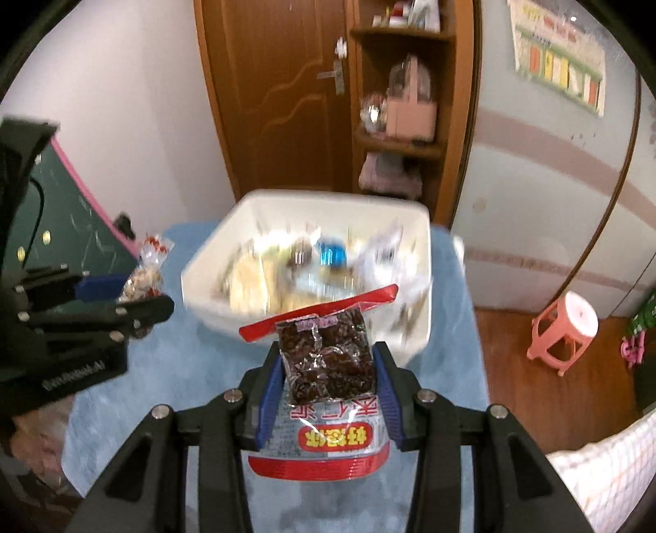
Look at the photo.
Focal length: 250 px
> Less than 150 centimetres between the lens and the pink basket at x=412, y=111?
Yes.
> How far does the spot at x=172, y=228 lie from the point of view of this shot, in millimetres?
Somewhere near 537 millimetres.
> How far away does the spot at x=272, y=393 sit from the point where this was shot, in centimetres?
Roughly 8.5 centimetres from the viewpoint.
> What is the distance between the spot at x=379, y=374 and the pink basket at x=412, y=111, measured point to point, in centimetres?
I get 87.5 centimetres.
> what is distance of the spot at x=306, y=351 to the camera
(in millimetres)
Roughly 108 millimetres.
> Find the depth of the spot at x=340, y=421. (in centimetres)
Somewhere near 9.5 centimetres.
